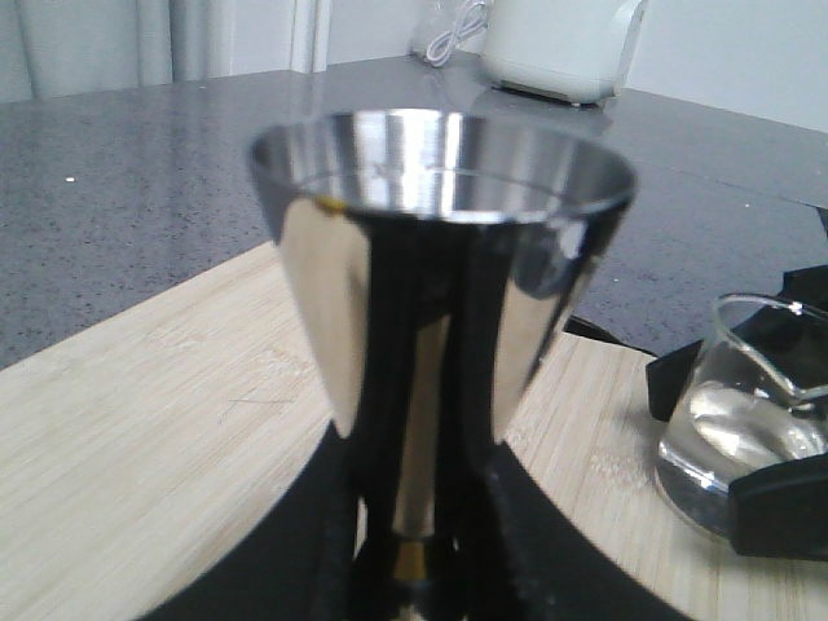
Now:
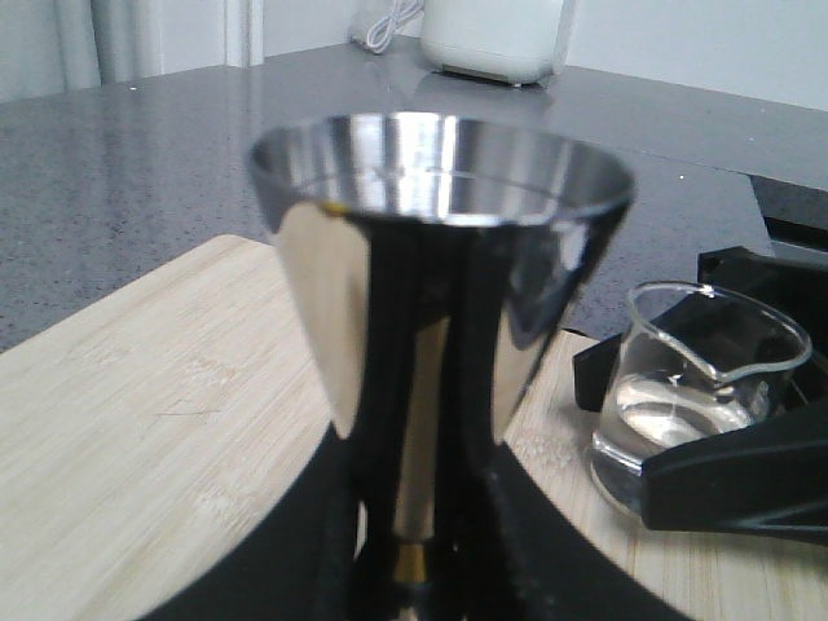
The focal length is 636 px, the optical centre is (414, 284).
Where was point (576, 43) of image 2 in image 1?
[637, 66]
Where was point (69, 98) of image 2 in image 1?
[142, 93]
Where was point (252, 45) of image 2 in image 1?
[317, 53]
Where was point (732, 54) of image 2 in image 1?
[798, 86]
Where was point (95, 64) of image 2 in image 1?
[168, 62]
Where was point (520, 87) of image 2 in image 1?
[579, 106]
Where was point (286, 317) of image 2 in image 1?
hidden
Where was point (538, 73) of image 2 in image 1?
[598, 93]
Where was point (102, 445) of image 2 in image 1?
[182, 426]
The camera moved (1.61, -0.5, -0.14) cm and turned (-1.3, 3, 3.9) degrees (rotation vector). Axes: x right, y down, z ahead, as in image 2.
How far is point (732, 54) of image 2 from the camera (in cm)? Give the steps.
In image 1: (798, 86)
Lens distortion: small
Corrected for the turn = (798, 86) rotated by (1.3, -3, -3.9) degrees = (742, 52)
Disparity in x = 742 - 732 = 10 px
Pixels from centre = 742 - 414 = 328 px
Depth = (focal length * move right - pixels from centre * move ahead) / disparity = (636 * 1.61 - 328 * (-0.14)) / 10 = (1023.96 - (-45.92)) / 10 = 1069.88 / 10 = 107.0 cm
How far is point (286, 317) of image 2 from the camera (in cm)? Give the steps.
In image 1: hidden, so can't triangulate
Estimated depth ~ 27.3 cm
